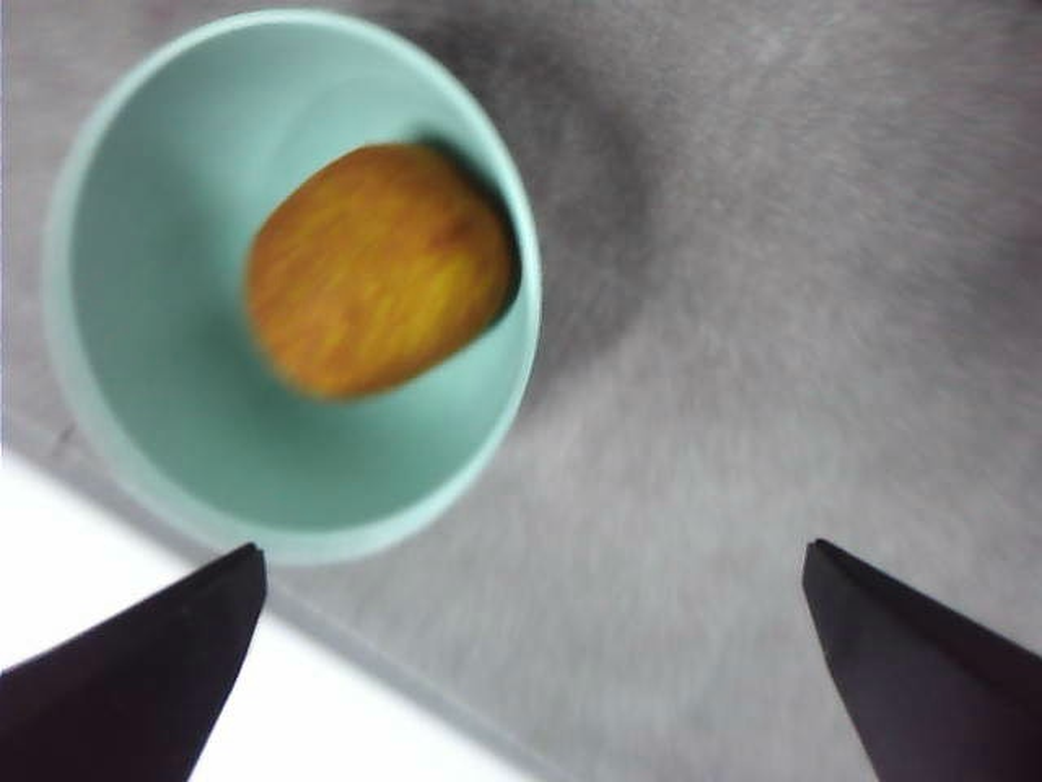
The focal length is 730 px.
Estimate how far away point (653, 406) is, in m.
0.21
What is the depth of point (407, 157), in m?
0.18
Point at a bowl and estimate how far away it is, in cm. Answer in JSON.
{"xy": [163, 326], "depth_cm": 19.8}
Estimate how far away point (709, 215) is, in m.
0.20
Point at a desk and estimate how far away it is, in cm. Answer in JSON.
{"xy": [782, 326], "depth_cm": 19.9}
